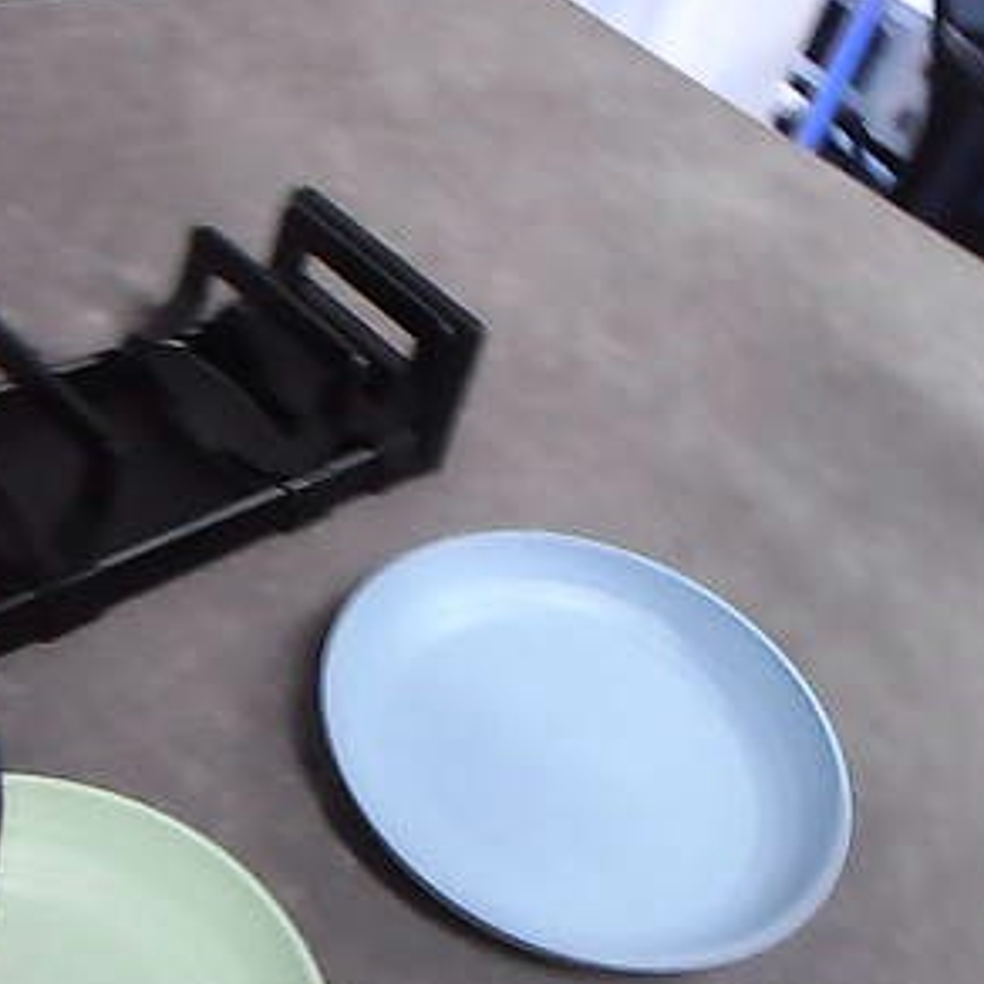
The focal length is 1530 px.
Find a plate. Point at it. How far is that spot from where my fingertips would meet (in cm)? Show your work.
Where the fingertips would meet: pixel (515, 780), depth ~ 13.3 cm
Plate: pixel (571, 736), depth ~ 57.7 cm
Forward = object depth - fingertip depth = 57.7 - 13.3 = 44.4 cm
Right of the fingertips ~ 2.1 cm
Down from the fingertips ~ 7.3 cm
Distance = sqrt(forward**2 + right**2 + down**2) = sqrt(44.4**2 + 2.1**2 + 7.3**2) = 45.0 cm
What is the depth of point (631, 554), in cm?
63.8
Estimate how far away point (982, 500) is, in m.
0.78
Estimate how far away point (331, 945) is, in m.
0.48
